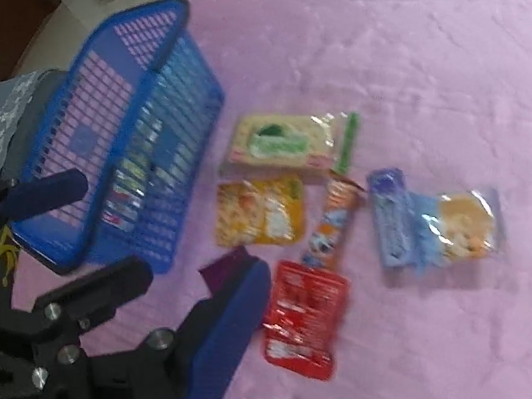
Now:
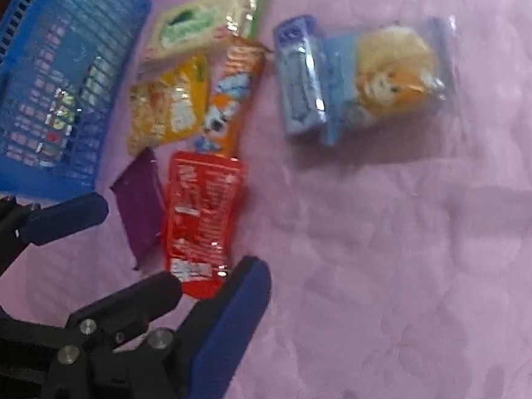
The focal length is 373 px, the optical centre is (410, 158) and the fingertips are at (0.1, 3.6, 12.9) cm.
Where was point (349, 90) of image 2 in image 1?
[437, 243]
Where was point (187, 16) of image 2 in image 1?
[277, 131]
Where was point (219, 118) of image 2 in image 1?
[326, 243]
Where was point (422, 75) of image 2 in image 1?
[487, 236]
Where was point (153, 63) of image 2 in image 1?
[241, 166]
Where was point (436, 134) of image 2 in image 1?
[487, 272]
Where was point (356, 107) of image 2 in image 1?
[441, 256]
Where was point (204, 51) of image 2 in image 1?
[297, 171]
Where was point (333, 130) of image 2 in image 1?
[421, 268]
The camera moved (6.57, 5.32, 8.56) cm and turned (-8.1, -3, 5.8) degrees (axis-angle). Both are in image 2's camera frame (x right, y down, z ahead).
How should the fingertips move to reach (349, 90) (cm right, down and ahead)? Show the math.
Same point in image 1: (437, 243)
Lens distortion: small
Without the rotation = (437, 243) rotated by (8.1, 3, -5.8) degrees = (462, 185)
Shift in x = 462 - 349 = 113 px
Pixels from centre = 462 - 410 = 52 px
Depth = (focal length * move right - pixels from centre * move ahead) / shift = (373 * 6.57 - 52 * 8.56) / 113 = (2450.61 - 445.12) / 113 = 2005.49 / 113 = 17.7 cm
Right of the camera = (x - centre x) * depth / focal length = (349 - 410) * 17.7 / 373 = -2.9 cm
Down from the camera = (y - centre y) * depth / focal length = (90 - 158) * 17.7 / 373 = -3.2 cm
Offset = (right, down, depth) - fingertips = (-2.9, -3.2, 17.7) - (0.1, 3.6, 12.9) = (-3.0, -6.8, 4.8) cm
Would closing now pinch that exact spot? no
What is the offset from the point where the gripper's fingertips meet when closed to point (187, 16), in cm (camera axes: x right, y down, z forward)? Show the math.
Same point in image 1: (277, 131)
Lens distortion: too large to triangulate
Estimated depth ~ 23.9 cm
Right of the camera ~ -17.4 cm
Down from the camera ~ -11.2 cm
Offset = (right, down, depth) - fingertips = (-17.4, -11.2, 23.9) - (0.1, 3.6, 12.9) = (-17.5, -14.8, 11.0) cm
Would closing now pinch that exact spot? no
